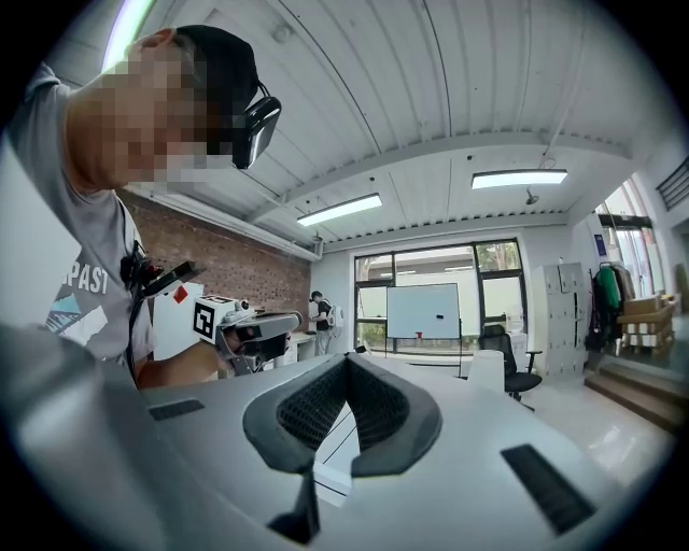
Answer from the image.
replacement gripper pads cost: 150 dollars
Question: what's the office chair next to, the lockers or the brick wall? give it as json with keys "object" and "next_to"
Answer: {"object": "office chair", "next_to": "lockers"}

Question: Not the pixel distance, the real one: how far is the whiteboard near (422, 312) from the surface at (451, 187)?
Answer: 6 feet

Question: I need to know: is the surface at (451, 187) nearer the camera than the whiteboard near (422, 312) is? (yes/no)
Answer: Yes.

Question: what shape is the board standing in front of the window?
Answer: it's a rectangle.

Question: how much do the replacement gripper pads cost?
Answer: they cost 150 dollars.

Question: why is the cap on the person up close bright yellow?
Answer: it isn't yellow, the cap is black.

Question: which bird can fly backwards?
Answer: the hummingbird

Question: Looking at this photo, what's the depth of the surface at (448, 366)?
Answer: I'd say 7 feet.

